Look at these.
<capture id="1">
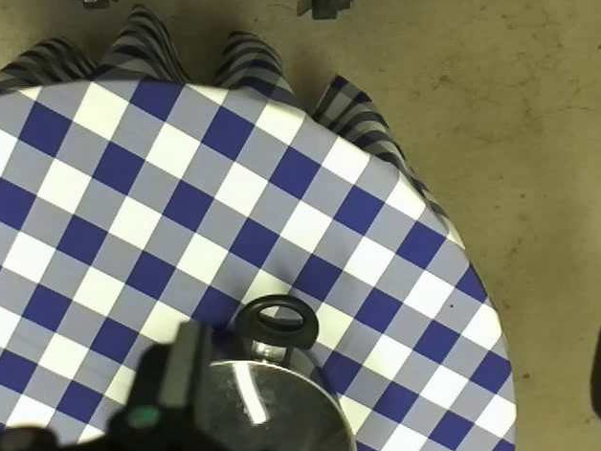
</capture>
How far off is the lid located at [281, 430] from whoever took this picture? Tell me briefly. Depth: 76.6 cm.
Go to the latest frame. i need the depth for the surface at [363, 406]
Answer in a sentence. That's 81.6 cm.
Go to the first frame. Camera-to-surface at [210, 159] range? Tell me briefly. Looks like 71.9 cm.
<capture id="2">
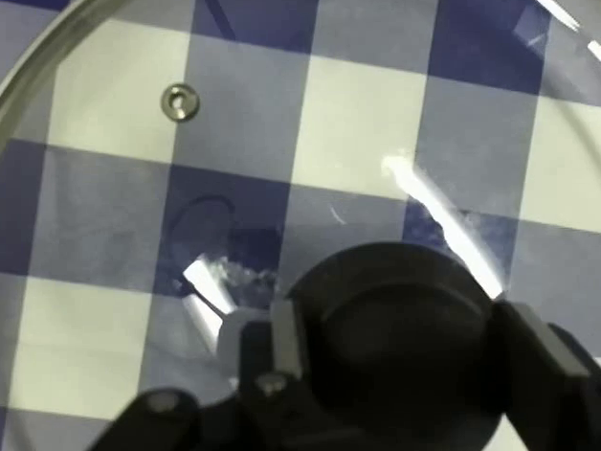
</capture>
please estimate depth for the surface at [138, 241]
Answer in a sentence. It's 23.8 cm away.
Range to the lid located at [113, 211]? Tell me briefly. 23.6 cm, roughly.
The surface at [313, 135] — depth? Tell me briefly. Somewhere near 24.3 cm.
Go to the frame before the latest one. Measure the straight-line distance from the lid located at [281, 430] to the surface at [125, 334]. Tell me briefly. Roughly 20.3 cm.
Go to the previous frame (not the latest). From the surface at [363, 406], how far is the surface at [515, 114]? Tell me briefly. ~92.6 cm
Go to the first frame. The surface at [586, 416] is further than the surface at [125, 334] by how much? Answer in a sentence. It's 100.5 cm farther away.
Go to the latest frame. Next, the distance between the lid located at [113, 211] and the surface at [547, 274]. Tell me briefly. 15.3 cm
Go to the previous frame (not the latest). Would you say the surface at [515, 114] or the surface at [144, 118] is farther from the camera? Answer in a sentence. That would be the surface at [515, 114].
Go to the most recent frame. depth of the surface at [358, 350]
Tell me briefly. About 15.3 cm from the camera.
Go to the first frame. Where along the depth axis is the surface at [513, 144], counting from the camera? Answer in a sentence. The depth is 155.0 cm.
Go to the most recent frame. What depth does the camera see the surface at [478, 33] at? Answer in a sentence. It's 24.3 cm away.
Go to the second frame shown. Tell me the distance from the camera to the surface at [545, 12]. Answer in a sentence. That's 24.1 cm.
